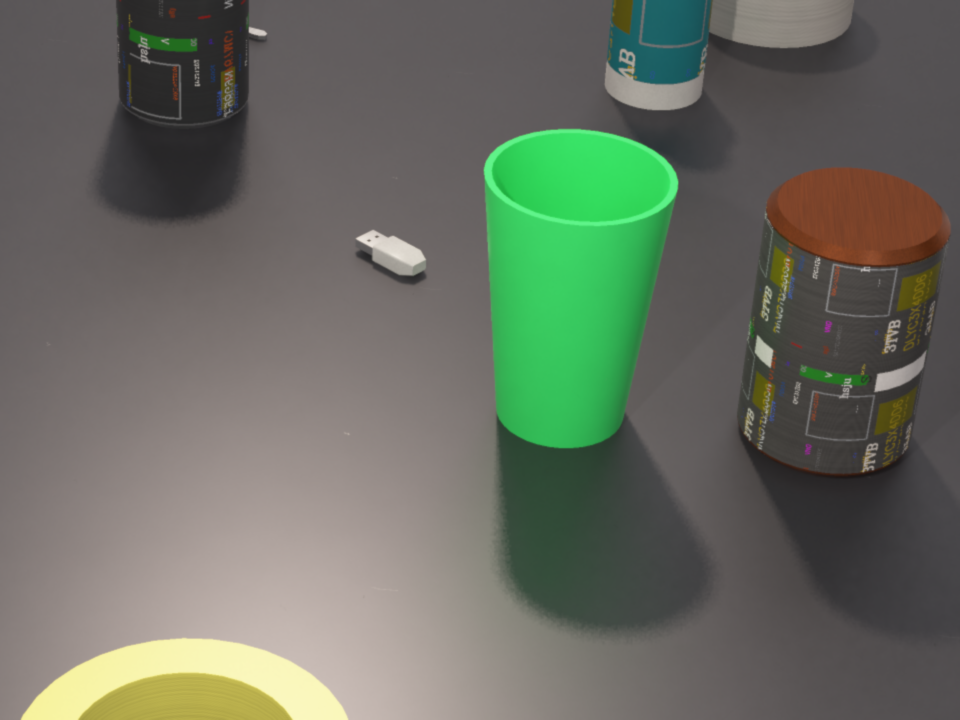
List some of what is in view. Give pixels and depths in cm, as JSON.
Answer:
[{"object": "cup", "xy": [571, 277], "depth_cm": 95.0}]

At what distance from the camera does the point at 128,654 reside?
81.2cm

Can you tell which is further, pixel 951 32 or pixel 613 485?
pixel 951 32

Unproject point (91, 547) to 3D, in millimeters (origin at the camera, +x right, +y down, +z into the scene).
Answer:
(-150, 73, 935)

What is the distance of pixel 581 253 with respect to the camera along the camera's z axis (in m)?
0.942

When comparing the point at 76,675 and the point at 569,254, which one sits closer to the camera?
the point at 76,675

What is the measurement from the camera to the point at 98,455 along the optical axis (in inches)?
38.76

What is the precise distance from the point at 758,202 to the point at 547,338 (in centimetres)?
25.2

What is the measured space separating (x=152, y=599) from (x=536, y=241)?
0.203 metres

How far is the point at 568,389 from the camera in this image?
3.236ft

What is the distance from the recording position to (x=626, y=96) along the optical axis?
4.146ft

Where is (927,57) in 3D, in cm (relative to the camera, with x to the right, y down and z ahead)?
(24.7, -16.7, 133.2)

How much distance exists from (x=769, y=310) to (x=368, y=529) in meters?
0.184

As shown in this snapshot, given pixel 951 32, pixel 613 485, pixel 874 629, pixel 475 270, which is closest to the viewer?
pixel 874 629

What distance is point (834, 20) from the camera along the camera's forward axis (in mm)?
1336

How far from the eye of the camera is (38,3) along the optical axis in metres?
1.325

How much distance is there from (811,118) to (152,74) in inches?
13.51

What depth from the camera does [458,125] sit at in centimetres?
123.6
